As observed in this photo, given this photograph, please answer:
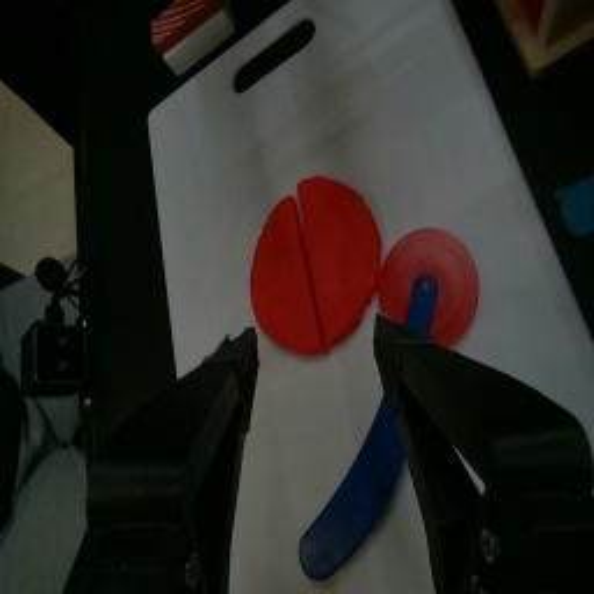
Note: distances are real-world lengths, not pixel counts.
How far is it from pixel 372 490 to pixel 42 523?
0.49 m

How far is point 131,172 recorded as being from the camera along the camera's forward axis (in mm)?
365

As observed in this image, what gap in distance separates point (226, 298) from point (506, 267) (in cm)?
19.7

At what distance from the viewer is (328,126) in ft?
0.94

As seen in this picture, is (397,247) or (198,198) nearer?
(397,247)

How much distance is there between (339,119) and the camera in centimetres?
28.2

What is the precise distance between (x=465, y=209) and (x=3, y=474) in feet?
2.05

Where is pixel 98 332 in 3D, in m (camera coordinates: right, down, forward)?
(-0.187, 0.027, 0.337)

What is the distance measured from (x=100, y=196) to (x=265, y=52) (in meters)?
0.20

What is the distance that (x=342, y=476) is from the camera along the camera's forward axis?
0.754ft

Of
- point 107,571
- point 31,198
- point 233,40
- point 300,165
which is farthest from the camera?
point 31,198

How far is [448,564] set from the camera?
0.10 m

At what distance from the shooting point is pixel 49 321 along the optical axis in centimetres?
32.2

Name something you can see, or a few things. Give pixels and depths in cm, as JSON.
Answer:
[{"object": "blue-handled cutter", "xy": [421, 309], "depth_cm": 22.3}, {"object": "cut red dough disc", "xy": [316, 267], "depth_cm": 25.8}, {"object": "white cutting board", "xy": [233, 163], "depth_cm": 31.5}]

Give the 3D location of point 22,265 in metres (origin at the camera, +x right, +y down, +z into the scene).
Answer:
(-1.128, -0.089, 1.469)

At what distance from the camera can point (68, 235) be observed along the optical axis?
4.575 feet

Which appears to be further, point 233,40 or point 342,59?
point 233,40

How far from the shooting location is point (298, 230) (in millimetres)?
269
